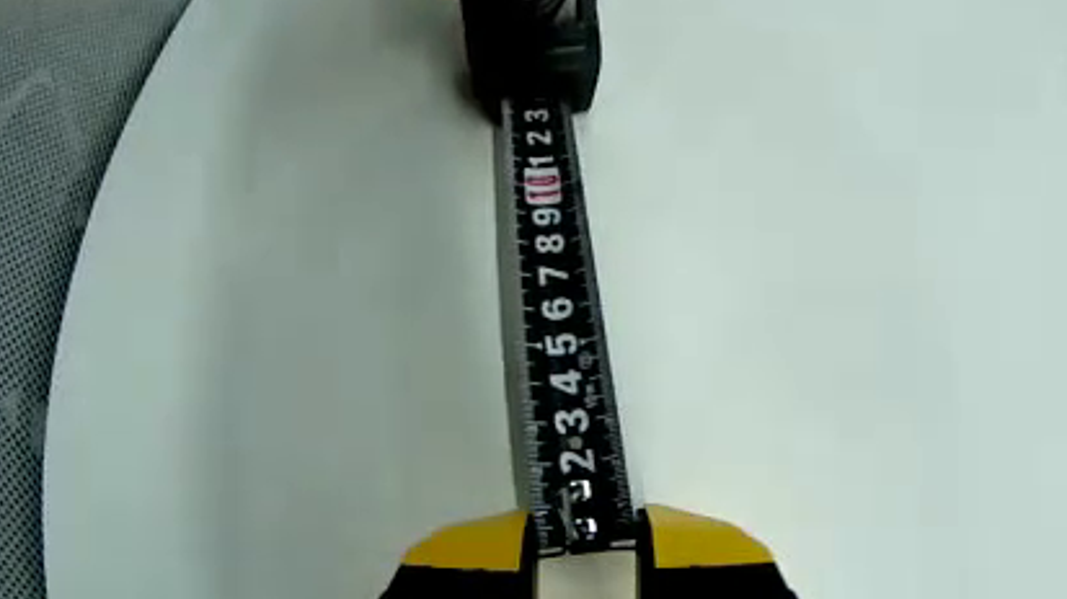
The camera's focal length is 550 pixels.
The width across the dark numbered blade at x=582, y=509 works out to 2.1 cm.
